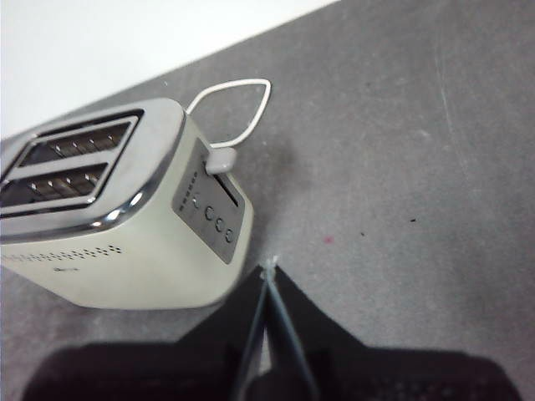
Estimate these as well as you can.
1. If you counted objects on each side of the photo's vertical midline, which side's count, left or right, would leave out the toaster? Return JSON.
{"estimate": "right"}
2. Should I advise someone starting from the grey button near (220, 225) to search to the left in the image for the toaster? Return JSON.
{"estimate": "yes"}
